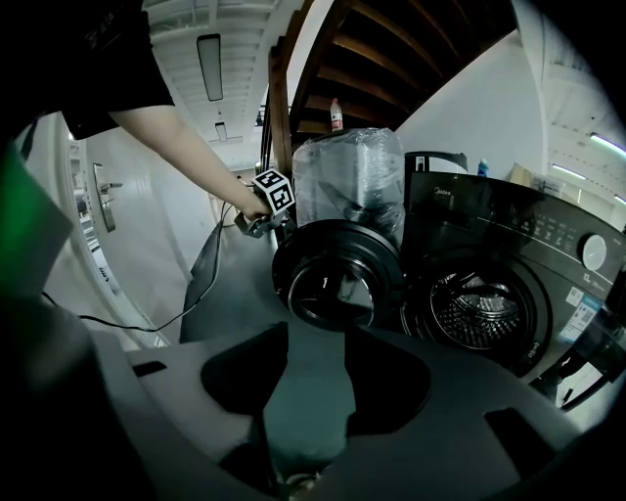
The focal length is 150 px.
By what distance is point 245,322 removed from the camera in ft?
3.16

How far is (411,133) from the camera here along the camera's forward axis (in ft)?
4.06

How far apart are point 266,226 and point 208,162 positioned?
0.20 metres

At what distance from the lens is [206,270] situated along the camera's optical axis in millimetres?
1548

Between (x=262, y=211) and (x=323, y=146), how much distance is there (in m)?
0.58

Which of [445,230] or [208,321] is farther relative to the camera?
[208,321]

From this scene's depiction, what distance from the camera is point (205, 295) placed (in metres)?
1.19

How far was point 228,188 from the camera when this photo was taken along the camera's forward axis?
272 mm

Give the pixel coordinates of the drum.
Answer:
(477, 307)

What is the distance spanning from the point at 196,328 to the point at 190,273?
779 mm

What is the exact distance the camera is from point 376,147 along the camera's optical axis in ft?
1.97

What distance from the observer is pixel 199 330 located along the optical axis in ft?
2.79

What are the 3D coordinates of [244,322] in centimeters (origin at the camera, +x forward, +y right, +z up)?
(96.4, -52.7, -52.7)

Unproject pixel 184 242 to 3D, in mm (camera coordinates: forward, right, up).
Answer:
(1383, -1526, 101)

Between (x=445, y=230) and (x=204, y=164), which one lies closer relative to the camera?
(x=204, y=164)

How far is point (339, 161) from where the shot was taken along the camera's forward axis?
25.75 inches

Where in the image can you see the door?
(337, 278)

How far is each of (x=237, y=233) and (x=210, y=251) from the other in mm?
934

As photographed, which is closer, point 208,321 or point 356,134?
point 356,134
